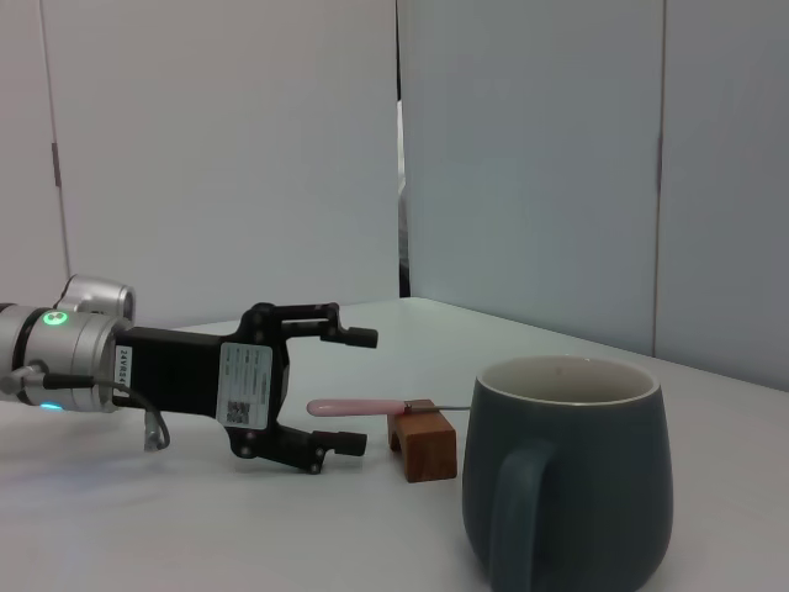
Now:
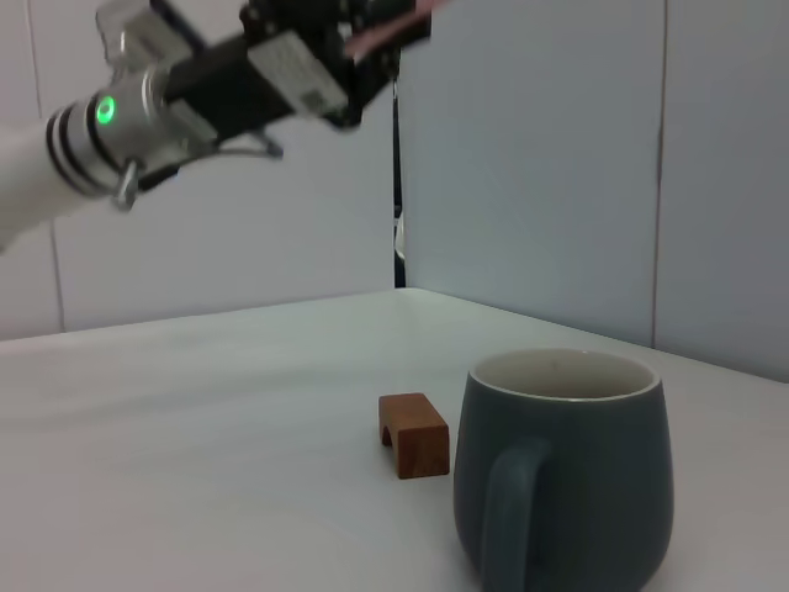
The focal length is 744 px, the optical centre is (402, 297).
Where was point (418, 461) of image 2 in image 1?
[426, 465]
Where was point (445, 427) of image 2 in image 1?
[452, 432]
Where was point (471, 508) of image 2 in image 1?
[479, 508]
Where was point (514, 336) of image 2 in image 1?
[518, 344]
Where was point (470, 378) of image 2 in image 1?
[478, 383]
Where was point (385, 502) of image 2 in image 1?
[394, 505]
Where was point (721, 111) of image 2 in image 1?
[719, 125]
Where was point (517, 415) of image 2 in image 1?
[523, 418]
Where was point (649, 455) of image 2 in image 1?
[649, 457]
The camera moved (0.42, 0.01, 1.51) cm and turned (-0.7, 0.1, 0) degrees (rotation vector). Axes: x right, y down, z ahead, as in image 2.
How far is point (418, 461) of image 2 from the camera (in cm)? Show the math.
Match in image 1: (426, 465)
Lens distortion: small
Without the rotation = (426, 465) rotated by (0.7, -0.1, 0) degrees = (425, 455)
Disparity in x = 425 - 418 = 7 px, too small to triangulate
Depth ≈ 41.5 cm
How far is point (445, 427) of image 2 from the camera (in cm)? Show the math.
Match in image 1: (452, 432)
Lens distortion: small
Without the rotation = (452, 432) rotated by (0.7, -0.1, 0) degrees = (451, 423)
Disparity in x = 451 - 445 = 6 px, too small to triangulate
Depth ≈ 41.3 cm
